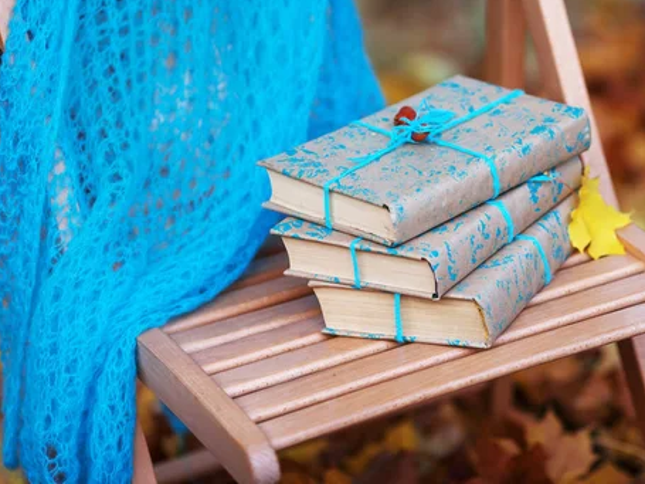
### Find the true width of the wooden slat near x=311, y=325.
3.6 cm

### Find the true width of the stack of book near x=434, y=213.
18.7 cm

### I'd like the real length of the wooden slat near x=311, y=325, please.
33.5 cm

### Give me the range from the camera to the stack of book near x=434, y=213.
112.1 cm

